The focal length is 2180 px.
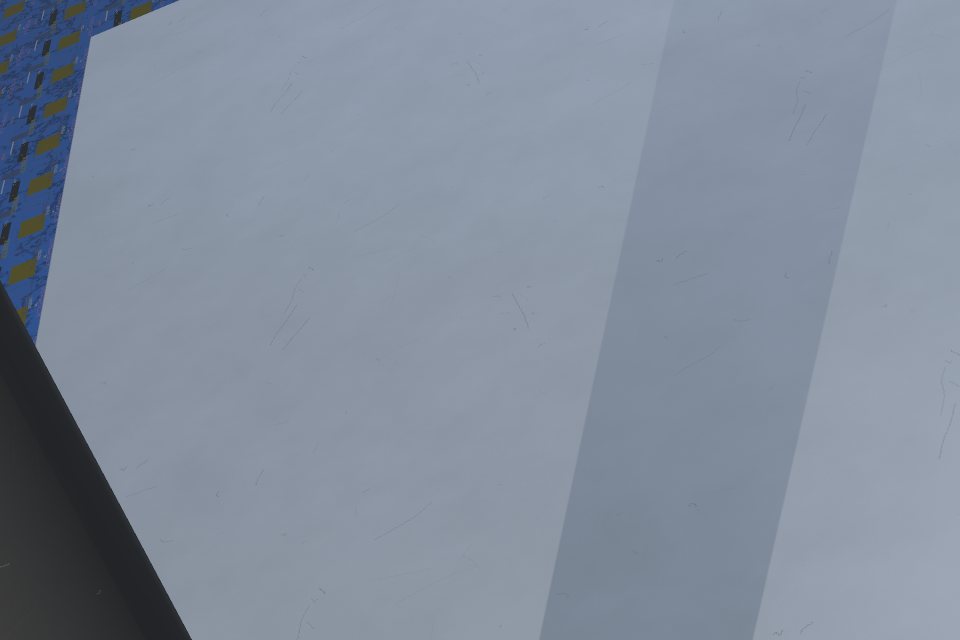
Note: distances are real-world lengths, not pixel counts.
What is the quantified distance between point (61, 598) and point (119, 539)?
24mm

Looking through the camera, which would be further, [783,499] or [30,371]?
[783,499]

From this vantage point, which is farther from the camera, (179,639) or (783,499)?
(783,499)

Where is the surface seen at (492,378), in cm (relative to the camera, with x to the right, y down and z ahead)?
(0.6, 3.0, 112.0)

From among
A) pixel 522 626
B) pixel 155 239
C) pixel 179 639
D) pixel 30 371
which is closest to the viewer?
pixel 30 371

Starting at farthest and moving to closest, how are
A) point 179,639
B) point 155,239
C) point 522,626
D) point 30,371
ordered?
point 155,239 → point 522,626 → point 179,639 → point 30,371

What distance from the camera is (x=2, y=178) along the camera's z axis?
3.763 meters

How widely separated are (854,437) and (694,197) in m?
0.259

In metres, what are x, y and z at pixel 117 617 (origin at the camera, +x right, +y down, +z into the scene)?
(-0.082, 0.067, 0.492)

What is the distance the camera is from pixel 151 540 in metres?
1.120

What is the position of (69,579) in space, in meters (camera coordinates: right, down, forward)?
(-0.091, 0.057, 0.481)

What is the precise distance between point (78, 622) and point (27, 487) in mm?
34

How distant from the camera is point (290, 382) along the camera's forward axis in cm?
119.6

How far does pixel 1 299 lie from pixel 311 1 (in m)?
1.200

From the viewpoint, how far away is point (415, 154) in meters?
1.367

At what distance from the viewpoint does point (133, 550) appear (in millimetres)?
503

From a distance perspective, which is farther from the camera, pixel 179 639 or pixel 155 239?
pixel 155 239

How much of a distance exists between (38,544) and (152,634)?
43mm

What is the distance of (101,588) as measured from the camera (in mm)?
488

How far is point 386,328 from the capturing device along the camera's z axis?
120.4cm

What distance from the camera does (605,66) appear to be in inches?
53.73

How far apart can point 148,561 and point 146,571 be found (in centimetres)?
1.3

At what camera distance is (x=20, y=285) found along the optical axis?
337.8 centimetres
